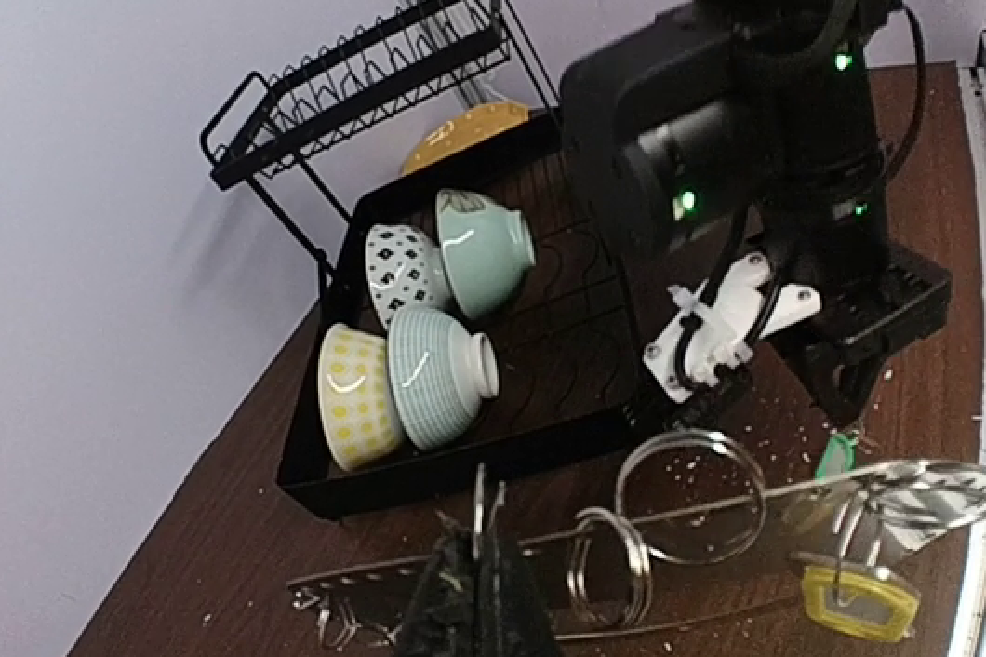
| the black dish tray located at <575, 386> lateral side | Right |
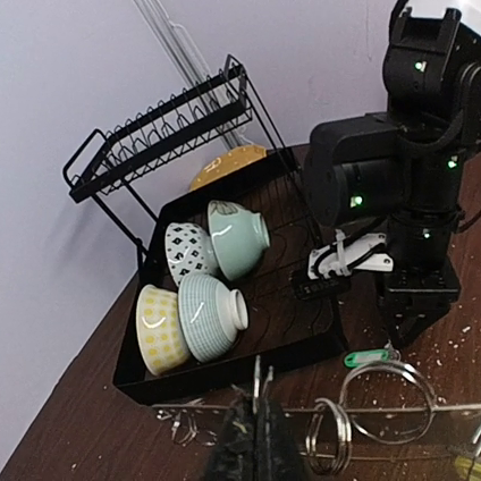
| the black dish rack located at <202, 120> lateral side | Left |
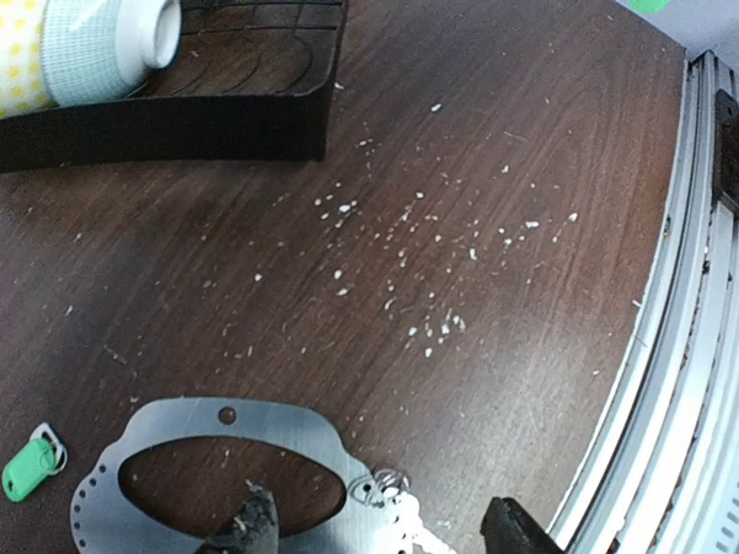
| the green tag located at <33, 463> lateral side | Left |
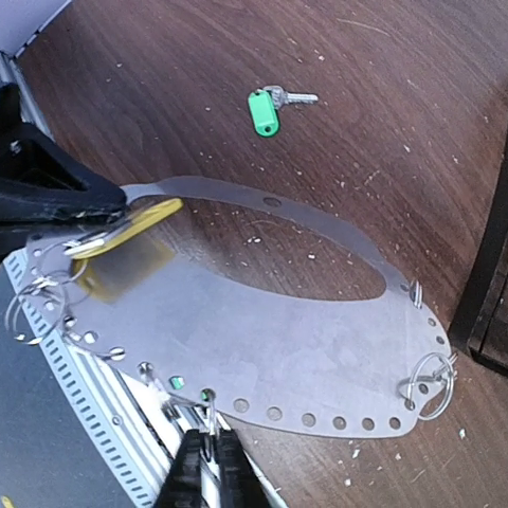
| the green tag located at <261, 108> lateral side | Right |
